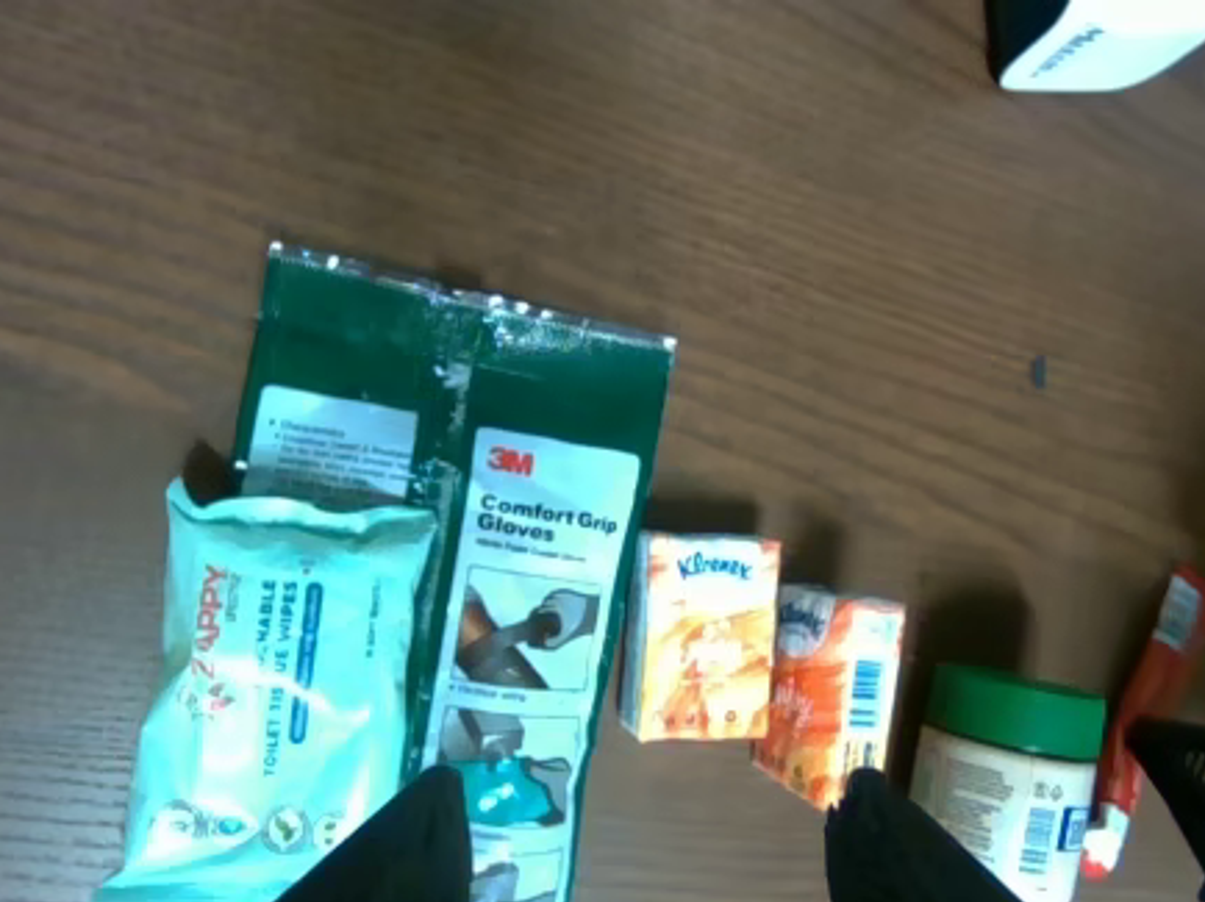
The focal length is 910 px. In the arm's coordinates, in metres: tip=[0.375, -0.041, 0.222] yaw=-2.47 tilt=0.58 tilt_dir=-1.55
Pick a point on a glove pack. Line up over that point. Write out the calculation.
Glove pack: at (540, 553)
Where the gripper would land: (403, 607)
Error right in the image ~ 0.047 m
Error up in the image ~ 0.015 m
Image right, in the arm's axes = (cos(yaw), sin(yaw)) = (cos(-2.47), sin(-2.47)) = (-0.783, -0.622)
Image up, in the arm's axes = (-sin(yaw), cos(yaw)) = (0.622, -0.783)
Move = error right * image right + error up * image up = 0.047 * (-0.783, -0.622) + 0.015 * (0.622, -0.783) = (-0.027, -0.041) m
New position = tip + move = (0.375, -0.041) + (-0.027, -0.041) = (0.348, -0.082) m
Length of the move = sqrt((-0.027)**2 + (-0.041)**2) = 0.049 m
Already lined up (within 0.02 m)? 0.049 >= 0.02, so no
